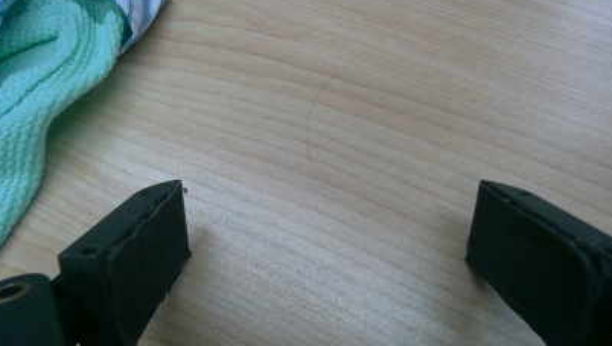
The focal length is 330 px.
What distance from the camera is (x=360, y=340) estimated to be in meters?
0.087

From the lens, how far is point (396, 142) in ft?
0.384

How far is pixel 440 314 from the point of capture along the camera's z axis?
0.090m

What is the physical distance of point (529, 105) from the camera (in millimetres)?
126

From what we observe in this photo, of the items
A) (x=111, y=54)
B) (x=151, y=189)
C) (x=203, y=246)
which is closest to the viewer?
(x=151, y=189)

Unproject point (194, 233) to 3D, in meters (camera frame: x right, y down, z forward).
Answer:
(-0.034, 0.019, 0.100)

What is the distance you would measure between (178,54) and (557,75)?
0.506 feet

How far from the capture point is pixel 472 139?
0.118 m

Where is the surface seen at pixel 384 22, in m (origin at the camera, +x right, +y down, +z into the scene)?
(0.035, -0.067, 0.148)

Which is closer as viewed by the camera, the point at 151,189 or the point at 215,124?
the point at 151,189

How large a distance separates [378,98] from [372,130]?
1.5 cm

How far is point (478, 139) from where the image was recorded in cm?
11.8

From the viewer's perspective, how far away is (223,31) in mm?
144

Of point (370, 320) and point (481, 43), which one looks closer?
point (370, 320)

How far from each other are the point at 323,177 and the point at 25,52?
0.125 metres

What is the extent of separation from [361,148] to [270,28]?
0.072m

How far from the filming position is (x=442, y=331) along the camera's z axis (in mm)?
88
